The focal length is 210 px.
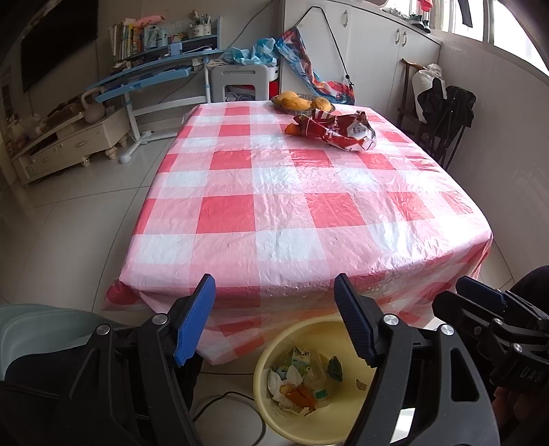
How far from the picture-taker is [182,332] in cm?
6.8

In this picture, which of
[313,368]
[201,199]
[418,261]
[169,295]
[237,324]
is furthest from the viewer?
[313,368]

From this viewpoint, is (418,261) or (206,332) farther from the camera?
(206,332)

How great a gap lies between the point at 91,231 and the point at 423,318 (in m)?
1.223

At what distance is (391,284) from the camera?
0.191 m

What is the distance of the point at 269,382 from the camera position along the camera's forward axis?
0.363m

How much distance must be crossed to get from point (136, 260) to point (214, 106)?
0.430m

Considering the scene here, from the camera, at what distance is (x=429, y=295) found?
0.971 ft

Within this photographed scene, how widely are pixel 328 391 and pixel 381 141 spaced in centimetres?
56.0

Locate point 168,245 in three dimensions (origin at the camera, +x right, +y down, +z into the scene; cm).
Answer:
(-9.5, 2.0, 17.4)

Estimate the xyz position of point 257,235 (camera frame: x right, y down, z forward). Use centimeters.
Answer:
(-1.4, 1.1, 18.8)

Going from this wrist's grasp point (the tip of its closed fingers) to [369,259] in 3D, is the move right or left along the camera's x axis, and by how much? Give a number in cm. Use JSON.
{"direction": "right", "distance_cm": 8.5}

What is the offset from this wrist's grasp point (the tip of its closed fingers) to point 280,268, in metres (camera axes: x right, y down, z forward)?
(0.006, 0.001, 0.035)

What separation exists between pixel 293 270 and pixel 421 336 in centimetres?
11.2

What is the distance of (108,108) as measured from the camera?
980 millimetres

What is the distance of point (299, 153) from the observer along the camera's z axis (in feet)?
0.978

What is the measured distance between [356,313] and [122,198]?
3.682 feet

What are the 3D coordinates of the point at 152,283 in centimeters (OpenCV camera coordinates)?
(-10.0, 4.9, 14.9)

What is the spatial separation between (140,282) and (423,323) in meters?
0.509

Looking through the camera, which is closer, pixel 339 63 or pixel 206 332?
pixel 206 332

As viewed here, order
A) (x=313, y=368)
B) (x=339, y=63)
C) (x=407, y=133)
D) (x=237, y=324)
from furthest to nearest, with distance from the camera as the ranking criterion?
(x=407, y=133), (x=339, y=63), (x=313, y=368), (x=237, y=324)

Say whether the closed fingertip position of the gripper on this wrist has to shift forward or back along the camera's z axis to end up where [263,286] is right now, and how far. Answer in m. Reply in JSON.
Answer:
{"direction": "forward", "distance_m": 0.027}

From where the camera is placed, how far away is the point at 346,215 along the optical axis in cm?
21.2

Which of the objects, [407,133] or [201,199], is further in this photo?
[407,133]

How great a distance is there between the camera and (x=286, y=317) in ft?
0.859

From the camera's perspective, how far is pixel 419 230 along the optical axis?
19.9 cm

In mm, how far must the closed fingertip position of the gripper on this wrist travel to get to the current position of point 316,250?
62
